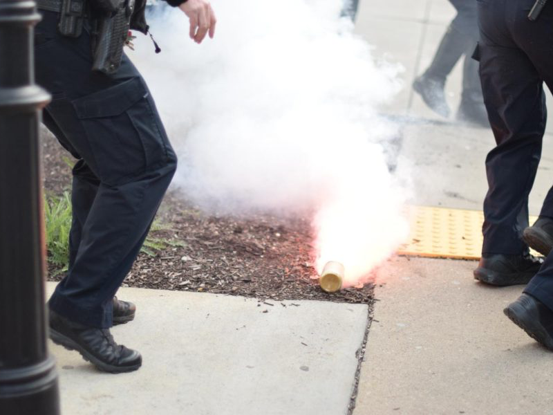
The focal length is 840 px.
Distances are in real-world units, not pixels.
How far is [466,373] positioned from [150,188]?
1.23 meters

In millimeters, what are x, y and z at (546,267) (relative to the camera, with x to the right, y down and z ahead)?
(944, 209, 2935)

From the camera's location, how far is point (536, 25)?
3107 mm

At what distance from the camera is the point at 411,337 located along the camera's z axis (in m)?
3.09

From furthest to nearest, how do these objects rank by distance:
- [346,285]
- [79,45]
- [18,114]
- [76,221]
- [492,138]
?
[492,138] > [346,285] > [76,221] > [79,45] > [18,114]

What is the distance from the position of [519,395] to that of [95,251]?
1430 mm

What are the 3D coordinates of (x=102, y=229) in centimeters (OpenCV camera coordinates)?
(-54, 7, 260)

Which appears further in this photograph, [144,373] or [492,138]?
[492,138]

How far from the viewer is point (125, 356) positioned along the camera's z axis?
2.75 meters

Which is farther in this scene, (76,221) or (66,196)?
(66,196)

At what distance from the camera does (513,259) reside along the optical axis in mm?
3566

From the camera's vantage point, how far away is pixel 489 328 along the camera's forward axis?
319 centimetres

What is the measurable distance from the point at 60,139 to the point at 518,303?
1673 mm

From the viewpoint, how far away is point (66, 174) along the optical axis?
4.67m

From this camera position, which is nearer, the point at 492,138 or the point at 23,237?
the point at 23,237

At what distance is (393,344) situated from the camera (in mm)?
3024

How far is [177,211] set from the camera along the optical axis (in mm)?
4294

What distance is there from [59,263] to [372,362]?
148 cm

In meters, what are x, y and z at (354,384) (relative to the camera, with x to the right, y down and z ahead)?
(0.25, 0.58, 2.73)

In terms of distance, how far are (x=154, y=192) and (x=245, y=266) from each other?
43.4 inches

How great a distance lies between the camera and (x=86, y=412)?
2.52m

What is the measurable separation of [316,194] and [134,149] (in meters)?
1.98

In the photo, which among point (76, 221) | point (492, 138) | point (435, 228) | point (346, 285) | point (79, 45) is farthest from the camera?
point (492, 138)
